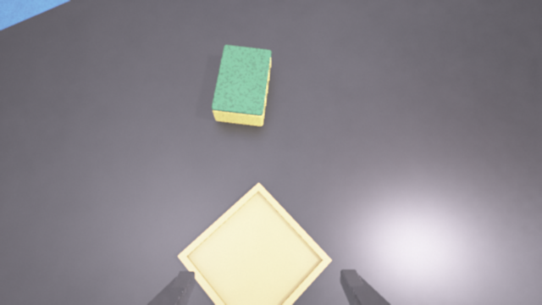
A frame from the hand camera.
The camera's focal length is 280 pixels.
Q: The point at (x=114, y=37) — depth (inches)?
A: 19
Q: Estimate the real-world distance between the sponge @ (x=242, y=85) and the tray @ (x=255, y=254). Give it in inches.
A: 9
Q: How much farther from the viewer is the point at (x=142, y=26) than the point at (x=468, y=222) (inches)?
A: 4
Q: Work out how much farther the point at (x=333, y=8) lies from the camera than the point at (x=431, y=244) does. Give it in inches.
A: 5
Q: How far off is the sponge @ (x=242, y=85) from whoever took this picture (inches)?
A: 16
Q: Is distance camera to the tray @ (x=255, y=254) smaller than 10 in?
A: No
